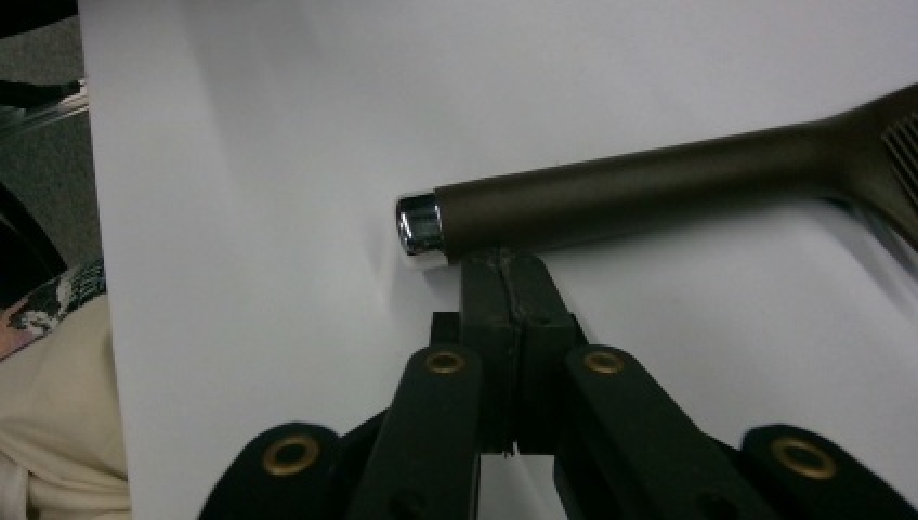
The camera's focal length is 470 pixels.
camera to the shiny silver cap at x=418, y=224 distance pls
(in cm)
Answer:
about 9.8 cm
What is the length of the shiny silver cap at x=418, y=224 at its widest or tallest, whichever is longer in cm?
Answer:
about 1.5 cm
